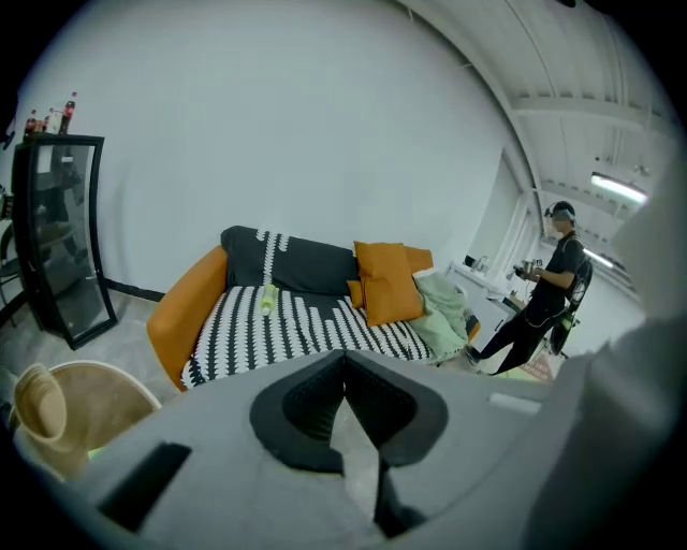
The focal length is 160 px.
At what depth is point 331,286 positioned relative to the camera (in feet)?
3.364

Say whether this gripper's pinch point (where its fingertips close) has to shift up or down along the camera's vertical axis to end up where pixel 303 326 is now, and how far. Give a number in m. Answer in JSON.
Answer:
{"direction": "down", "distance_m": 0.175}

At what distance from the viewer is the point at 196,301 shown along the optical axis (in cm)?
43.5

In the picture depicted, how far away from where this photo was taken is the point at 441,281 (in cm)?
107.4

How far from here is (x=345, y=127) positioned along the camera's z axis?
0.736 meters

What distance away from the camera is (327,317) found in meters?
0.785

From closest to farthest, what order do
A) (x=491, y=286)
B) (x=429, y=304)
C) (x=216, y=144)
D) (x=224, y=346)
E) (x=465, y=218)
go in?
(x=224, y=346), (x=216, y=144), (x=429, y=304), (x=491, y=286), (x=465, y=218)

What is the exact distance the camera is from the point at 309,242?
0.947 meters

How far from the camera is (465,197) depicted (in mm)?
1221

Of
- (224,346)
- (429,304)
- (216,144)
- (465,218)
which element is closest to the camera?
(224,346)

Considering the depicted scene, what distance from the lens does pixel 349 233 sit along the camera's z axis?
1028 millimetres

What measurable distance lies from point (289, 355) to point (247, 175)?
87.9cm

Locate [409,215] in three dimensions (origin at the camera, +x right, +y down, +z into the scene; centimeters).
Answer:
(49.0, -42.2, 111.1)

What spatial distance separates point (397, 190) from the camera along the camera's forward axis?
1.000 metres

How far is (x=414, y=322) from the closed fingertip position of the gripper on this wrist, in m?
0.940

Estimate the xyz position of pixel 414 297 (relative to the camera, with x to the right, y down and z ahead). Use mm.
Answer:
(441, 153, 942)

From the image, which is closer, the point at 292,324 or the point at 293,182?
the point at 292,324

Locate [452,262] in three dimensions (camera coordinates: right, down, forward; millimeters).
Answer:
(1151, -102, 1516)

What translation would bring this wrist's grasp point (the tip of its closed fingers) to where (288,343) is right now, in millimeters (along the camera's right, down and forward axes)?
(-215, 215, 454)

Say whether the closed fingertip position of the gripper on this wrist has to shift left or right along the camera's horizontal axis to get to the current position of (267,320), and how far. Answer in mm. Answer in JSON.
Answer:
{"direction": "left", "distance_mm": 319}

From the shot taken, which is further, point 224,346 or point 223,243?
point 223,243

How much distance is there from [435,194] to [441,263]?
26.88 inches

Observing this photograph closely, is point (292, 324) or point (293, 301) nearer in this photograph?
point (292, 324)

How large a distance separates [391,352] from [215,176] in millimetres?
1260

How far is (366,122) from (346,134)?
159 mm

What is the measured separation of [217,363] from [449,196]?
177.3 cm

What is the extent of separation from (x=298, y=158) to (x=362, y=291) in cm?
84.1
